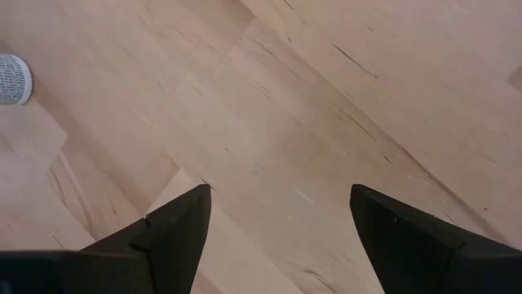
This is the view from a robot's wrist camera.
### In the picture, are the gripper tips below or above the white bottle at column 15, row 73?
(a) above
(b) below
(b) below

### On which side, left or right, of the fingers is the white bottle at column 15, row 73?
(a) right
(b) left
(b) left

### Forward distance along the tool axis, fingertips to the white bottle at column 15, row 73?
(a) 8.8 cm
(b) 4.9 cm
(a) 8.8 cm

